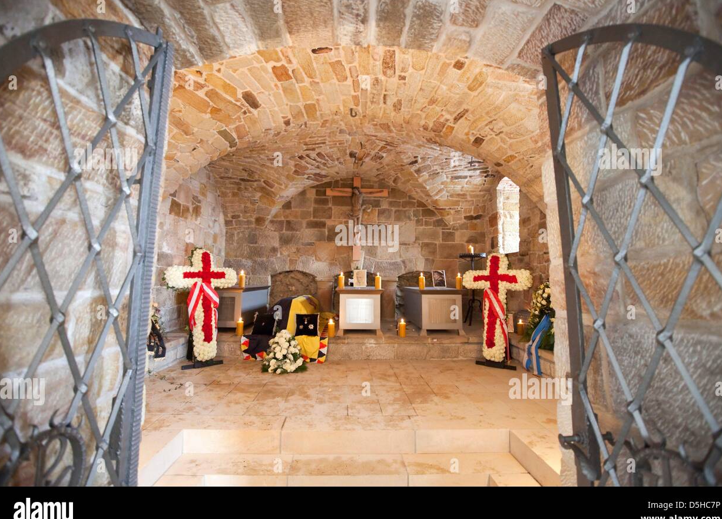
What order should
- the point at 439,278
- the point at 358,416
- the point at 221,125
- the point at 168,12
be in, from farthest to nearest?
the point at 439,278 → the point at 221,125 → the point at 358,416 → the point at 168,12

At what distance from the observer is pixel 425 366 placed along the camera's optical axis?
14.6ft

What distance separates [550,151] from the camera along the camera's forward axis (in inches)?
56.0

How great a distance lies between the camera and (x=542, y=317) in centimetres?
444

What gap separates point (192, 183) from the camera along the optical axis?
597 cm

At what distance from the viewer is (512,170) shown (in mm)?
4550

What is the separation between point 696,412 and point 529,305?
5.25 meters

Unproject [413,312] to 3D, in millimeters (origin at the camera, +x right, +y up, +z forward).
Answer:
(1014, -1018, 5969)

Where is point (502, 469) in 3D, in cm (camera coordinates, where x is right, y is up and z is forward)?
(107, -158, 232)

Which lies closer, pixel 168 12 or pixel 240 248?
pixel 168 12

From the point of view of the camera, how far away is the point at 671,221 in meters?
0.89

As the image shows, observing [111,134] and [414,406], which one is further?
[414,406]

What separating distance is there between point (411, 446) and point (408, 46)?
2744 mm

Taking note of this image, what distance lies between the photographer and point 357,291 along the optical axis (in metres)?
5.27

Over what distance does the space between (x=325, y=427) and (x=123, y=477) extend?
178 cm

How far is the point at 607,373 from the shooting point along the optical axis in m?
1.08

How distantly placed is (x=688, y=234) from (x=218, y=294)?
5.67m

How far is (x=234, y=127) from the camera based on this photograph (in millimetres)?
4131

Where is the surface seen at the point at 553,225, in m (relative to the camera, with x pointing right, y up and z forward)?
(0.86, 0.15, 1.38)

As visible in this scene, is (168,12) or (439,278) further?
(439,278)

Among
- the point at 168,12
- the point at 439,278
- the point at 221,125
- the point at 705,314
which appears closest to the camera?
the point at 705,314

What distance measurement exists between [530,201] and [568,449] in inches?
209

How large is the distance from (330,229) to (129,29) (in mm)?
6512
